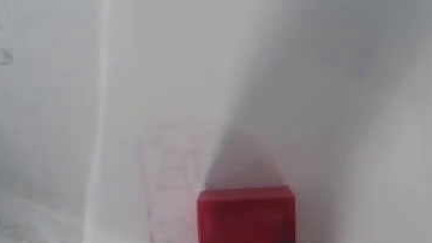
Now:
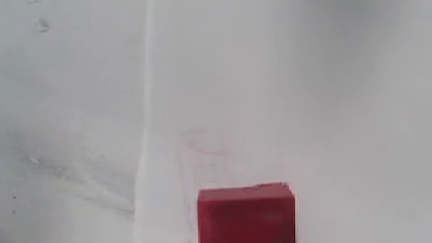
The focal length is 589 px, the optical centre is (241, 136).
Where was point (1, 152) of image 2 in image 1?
out of view
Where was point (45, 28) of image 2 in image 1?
[7, 60]
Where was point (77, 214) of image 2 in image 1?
out of view
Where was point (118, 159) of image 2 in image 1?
[92, 220]
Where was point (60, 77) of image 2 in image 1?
[25, 120]
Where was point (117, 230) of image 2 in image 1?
out of view
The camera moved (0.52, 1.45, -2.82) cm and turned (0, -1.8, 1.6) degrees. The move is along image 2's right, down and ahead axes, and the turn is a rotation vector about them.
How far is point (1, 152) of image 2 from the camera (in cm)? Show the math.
Match in image 1: out of view, so can't triangulate
Estimated depth ~ 17.2 cm
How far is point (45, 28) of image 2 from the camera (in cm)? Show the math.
Match in image 1: (7, 60)
Lens distortion: small
Corrected for the turn = (7, 60) rotated by (0, 1.8, -1.6) degrees = (26, 67)
Shift in y = 67 - 28 = 39 px
Pixels from centre = 67 - 136 = -69 px
Depth = (focal length * move down - pixels from centre * move ahead) / shift = (589 * 1.45 - (-69) * (-2.82)) / 39 = (854.05 - 194.58) / 39 = 659.47 / 39 = 16.9 cm
